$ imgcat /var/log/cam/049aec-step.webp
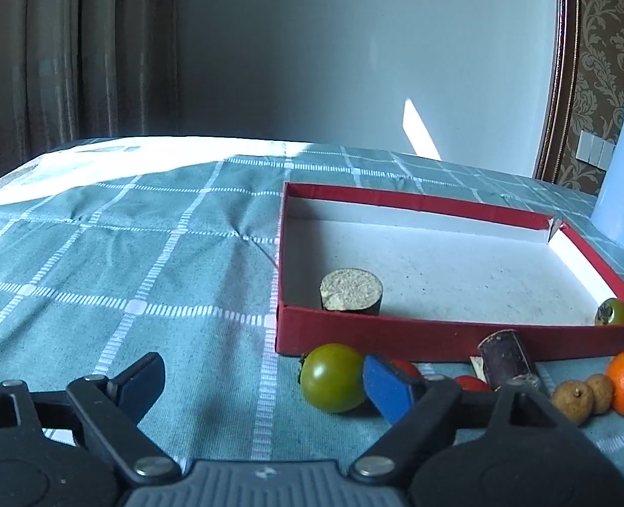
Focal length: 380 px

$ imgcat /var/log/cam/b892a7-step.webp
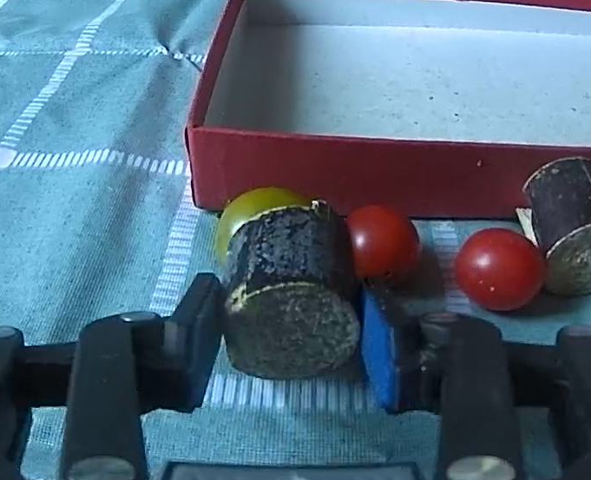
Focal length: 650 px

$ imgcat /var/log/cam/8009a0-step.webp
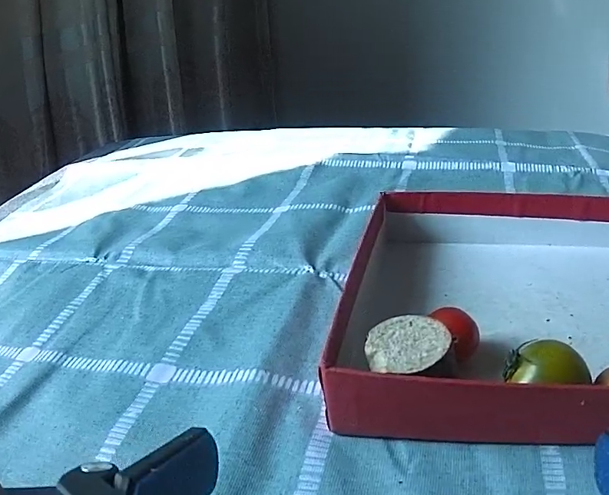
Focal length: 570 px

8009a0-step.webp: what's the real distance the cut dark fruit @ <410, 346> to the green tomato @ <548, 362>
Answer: 5.3 cm
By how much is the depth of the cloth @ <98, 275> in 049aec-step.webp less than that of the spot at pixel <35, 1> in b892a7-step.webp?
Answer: 15.7 cm
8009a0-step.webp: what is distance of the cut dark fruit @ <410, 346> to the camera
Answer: 21.3 cm
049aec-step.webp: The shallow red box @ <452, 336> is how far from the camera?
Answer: 19.0 cm
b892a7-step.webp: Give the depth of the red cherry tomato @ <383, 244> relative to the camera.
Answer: 18.9 cm
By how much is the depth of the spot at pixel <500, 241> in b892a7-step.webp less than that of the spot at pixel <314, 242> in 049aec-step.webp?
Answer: 12.5 cm
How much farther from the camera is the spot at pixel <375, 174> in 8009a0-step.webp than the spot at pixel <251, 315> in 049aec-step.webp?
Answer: 27.3 cm
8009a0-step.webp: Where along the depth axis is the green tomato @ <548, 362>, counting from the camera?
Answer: 19.4 cm
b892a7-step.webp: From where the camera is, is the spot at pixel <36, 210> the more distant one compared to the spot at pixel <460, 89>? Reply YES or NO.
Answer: NO
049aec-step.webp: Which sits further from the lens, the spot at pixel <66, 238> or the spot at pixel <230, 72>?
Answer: the spot at pixel <230, 72>
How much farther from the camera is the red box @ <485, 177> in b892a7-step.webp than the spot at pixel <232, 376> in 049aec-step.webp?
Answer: 2.8 cm
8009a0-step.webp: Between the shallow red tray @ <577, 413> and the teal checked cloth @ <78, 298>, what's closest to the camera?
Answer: the shallow red tray
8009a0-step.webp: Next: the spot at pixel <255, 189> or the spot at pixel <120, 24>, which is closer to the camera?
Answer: the spot at pixel <255, 189>
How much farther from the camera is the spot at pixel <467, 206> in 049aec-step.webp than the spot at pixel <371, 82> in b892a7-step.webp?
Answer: 5.8 cm
